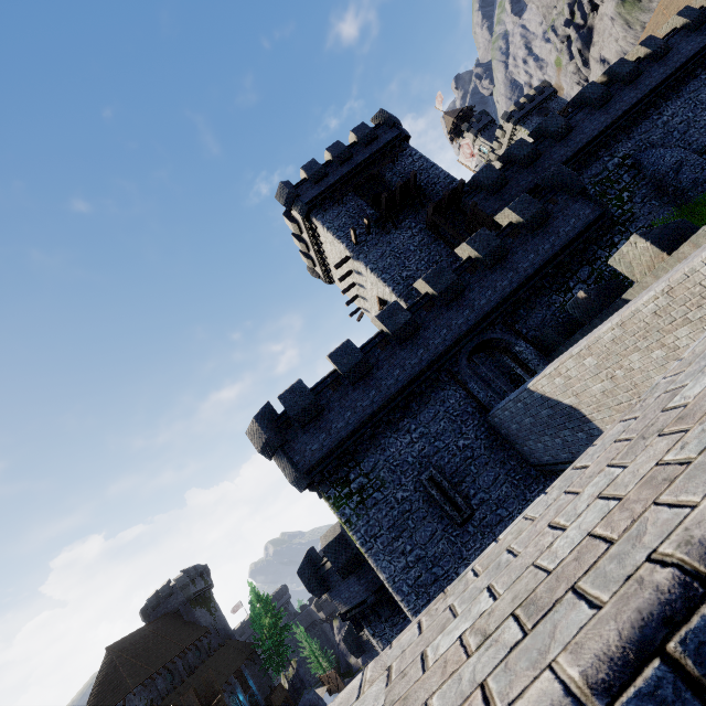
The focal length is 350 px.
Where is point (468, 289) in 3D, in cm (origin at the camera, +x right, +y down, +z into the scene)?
(570, -314, 1747)

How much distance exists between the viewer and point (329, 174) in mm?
27172

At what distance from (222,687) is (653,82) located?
2732 inches

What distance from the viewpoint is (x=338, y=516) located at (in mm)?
15438

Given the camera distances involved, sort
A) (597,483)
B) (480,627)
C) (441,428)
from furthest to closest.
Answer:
(441,428) → (597,483) → (480,627)

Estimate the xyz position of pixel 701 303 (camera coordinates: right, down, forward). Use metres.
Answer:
(4.63, -0.65, 4.69)

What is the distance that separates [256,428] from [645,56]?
35.7 meters

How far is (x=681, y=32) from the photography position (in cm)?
2511

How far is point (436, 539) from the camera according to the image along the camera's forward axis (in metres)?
14.4

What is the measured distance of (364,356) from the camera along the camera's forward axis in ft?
53.9

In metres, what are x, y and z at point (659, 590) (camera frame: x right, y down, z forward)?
(0.54, 0.42, 0.63)

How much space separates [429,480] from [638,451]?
49.2 feet

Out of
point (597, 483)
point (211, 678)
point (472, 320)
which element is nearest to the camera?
point (597, 483)

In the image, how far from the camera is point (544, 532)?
1.17m

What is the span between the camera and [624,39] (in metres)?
67.8

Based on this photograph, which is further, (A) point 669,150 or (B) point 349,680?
(B) point 349,680

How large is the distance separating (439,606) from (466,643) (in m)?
0.40

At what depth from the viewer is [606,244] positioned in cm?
1788

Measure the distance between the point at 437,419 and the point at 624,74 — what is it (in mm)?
27319

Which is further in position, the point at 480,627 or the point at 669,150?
the point at 669,150

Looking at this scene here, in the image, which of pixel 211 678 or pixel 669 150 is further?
pixel 211 678

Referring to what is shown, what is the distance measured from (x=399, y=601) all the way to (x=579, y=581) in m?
16.4

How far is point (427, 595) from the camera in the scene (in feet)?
45.4
